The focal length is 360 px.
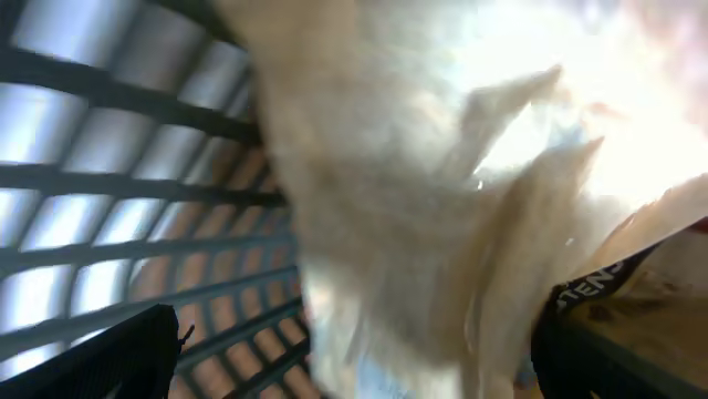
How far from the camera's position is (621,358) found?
0.067 meters

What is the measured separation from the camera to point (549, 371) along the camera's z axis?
0.087 meters

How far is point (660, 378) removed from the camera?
60mm

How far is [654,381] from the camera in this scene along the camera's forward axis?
0.195ft

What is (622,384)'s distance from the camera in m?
0.064

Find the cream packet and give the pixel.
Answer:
[443, 188]

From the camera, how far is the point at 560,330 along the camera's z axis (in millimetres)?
83

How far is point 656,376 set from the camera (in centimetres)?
6.1
